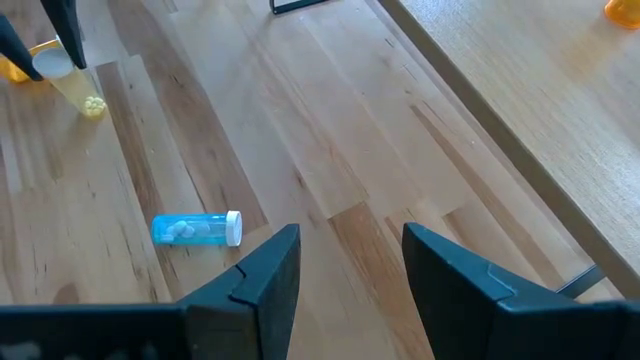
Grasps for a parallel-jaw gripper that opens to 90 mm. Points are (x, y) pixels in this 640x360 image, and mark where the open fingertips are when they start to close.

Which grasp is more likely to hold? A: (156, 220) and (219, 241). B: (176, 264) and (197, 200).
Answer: B

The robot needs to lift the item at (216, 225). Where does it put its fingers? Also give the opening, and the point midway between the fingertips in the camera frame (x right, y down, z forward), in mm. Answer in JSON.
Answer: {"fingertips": [[196, 259], [202, 204]], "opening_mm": 44, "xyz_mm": [-99, 39, 254]}

